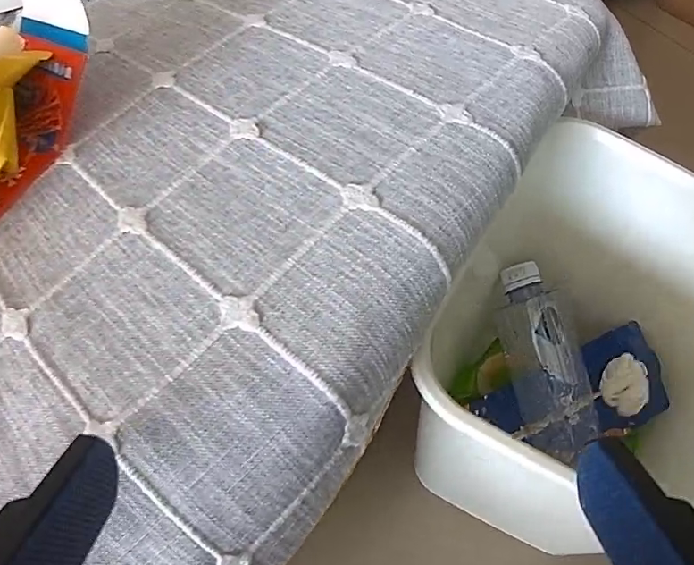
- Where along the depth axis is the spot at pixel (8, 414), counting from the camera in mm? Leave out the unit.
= 183
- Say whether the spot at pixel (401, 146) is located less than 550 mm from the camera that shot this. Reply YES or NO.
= YES
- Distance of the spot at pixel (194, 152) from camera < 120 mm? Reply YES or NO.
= NO
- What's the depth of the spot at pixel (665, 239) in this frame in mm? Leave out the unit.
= 341
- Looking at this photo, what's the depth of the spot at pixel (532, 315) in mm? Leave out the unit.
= 413
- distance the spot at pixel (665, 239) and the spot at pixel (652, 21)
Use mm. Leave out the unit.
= 784
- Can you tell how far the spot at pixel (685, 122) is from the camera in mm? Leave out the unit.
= 700
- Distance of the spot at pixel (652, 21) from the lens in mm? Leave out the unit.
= 851
